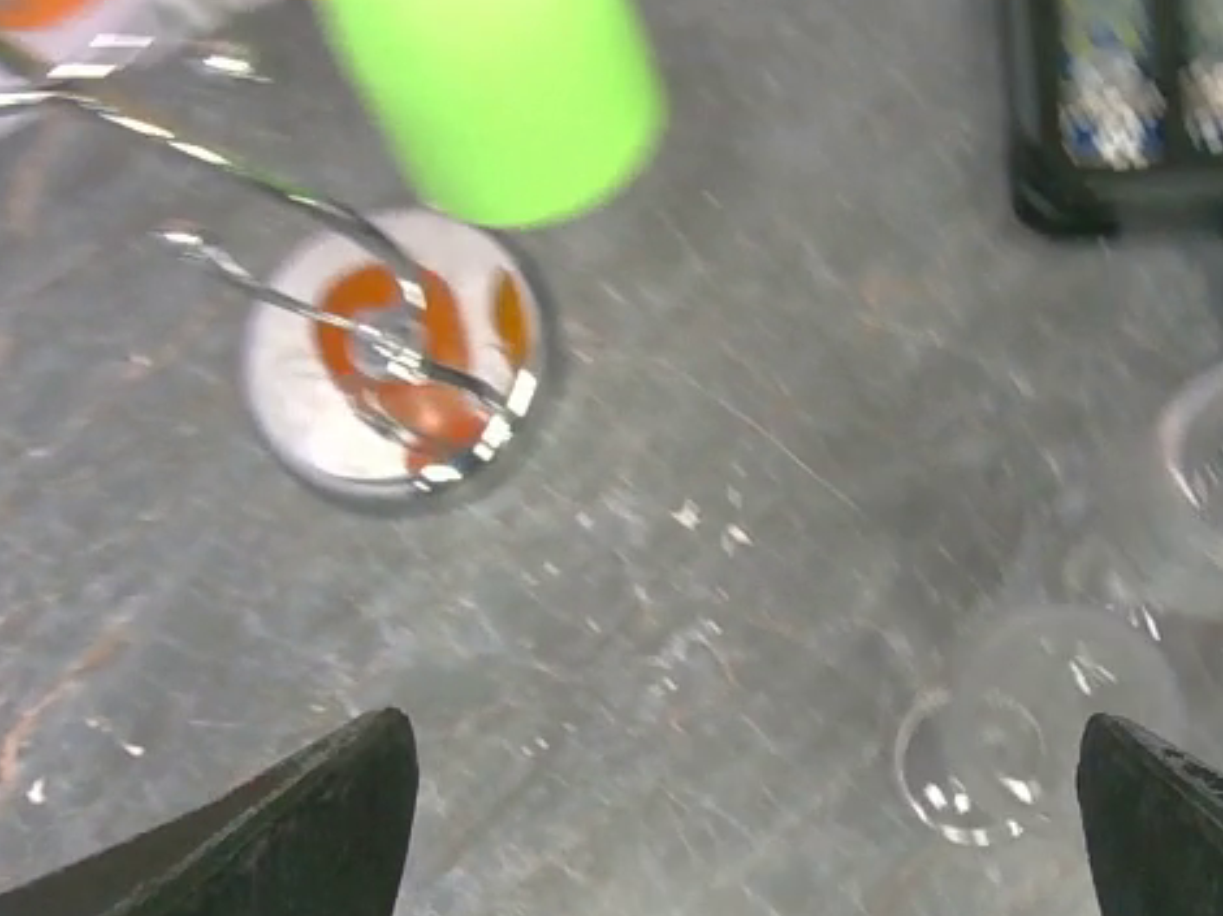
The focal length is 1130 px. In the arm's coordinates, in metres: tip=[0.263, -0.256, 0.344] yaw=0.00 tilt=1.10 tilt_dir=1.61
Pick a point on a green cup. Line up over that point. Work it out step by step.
Green cup: pixel (500, 68)
Going straight down, the gripper lands at: (815, 823)
Offset right in the image ≈ -0.072 m
Offset up in the image ≈ 0.183 m
Image right, in the arm's axes = (cos(yaw), sin(yaw)) = (cos(0.00), sin(0.00)) = (1.000, 0.000)
Image up, in the arm's axes = (-sin(yaw), cos(yaw)) = (0.000, 1.000)
Move = offset right × image right + offset up × image up = -0.072 × (1.000, 0.000) + 0.183 × (0.000, 1.000) = (-0.072, 0.183) m
Goal = tip + move = (0.263, -0.256) + (-0.072, 0.183) = (0.191, -0.073) m
Length of the move = √((-0.072)² + 0.183²) = 0.197 m
Lined up already (within 0.02 m)? 0.197 ≥ 0.02, so no
